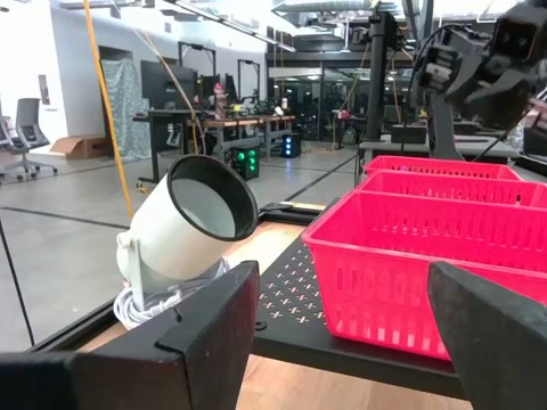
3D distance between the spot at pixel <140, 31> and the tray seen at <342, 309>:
6.06 meters
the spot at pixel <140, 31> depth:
5.41 meters
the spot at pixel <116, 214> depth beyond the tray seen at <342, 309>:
3.55 meters
